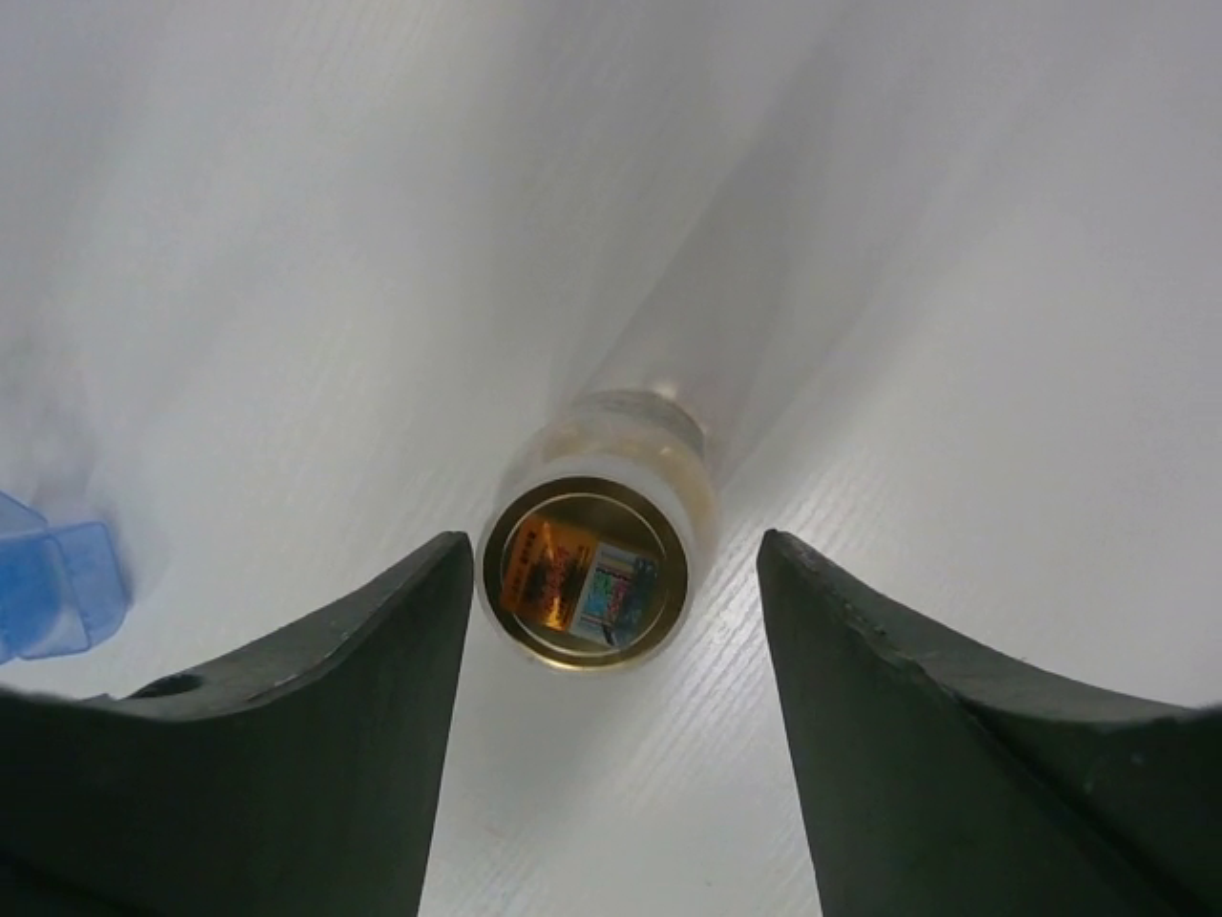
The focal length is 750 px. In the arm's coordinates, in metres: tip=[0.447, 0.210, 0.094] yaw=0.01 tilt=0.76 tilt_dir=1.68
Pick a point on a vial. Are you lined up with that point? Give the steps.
Vial: pixel (608, 480)
Going straight down, the gripper lands at: (613, 547)
Offset right in the picture ≈ 0.000 m
Offset up in the picture ≈ 0.016 m
Picture right, in the arm's axes = (cos(yaw), sin(yaw)) = (cos(0.01), sin(0.01)) = (1.000, 0.010)
Picture up, in the arm's axes = (-sin(yaw), cos(yaw)) = (-0.010, 1.000)
Move = offset right × picture right + offset up × picture up = 0.000 × (1.000, 0.010) + 0.016 × (-0.010, 1.000) = (0.000, 0.016) m
New position = tip + move = (0.447, 0.210) + (0.000, 0.016) = (0.447, 0.226) m
Distance to move = √(0.000² + 0.016²) = 0.016 m
Lined up (within 0.02 m)? 0.016 < 0.02, so yes
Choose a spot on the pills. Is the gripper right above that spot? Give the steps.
Pills: pixel (550, 570)
Going straight down, the gripper lands at: (613, 547)
Offset right in the picture ≈ -0.010 m
Offset up in the picture ≈ 0.000 m
Picture right, in the arm's axes = (cos(yaw), sin(yaw)) = (cos(0.01), sin(0.01)) = (1.000, 0.010)
Picture up, in the arm's axes = (-sin(yaw), cos(yaw)) = (-0.010, 1.000)
Move = offset right × picture right + offset up × picture up = -0.010 × (1.000, 0.010) + 0.000 × (-0.010, 1.000) = (-0.010, 0.000) m
New position = tip + move = (0.447, 0.210) + (-0.010, 0.000) = (0.437, 0.210) m
Distance to move = √((-0.010)² + 0.000²) = 0.010 m
Lined up (within 0.02 m)? 0.010 < 0.02, so yes
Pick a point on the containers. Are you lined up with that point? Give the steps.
Containers: pixel (48, 583)
Going straight down, the gripper lands at: (613, 547)
Offset right in the picture ≈ -0.181 m
Offset up in the picture ≈ -0.030 m
Picture right, in the arm's axes = (cos(yaw), sin(yaw)) = (cos(0.01), sin(0.01)) = (1.000, 0.010)
Picture up, in the arm's axes = (-sin(yaw), cos(yaw)) = (-0.010, 1.000)
Move = offset right × picture right + offset up × picture up = -0.181 × (1.000, 0.010) + (-0.030) × (-0.010, 1.000) = (-0.181, -0.032) m
New position = tip + move = (0.447, 0.210) + (-0.181, -0.032) = (0.266, 0.178) m
Distance to move = √((-0.181)² + (-0.032)²) = 0.184 m
Lined up (within 0.02 m)? 0.184 ≥ 0.02, so no
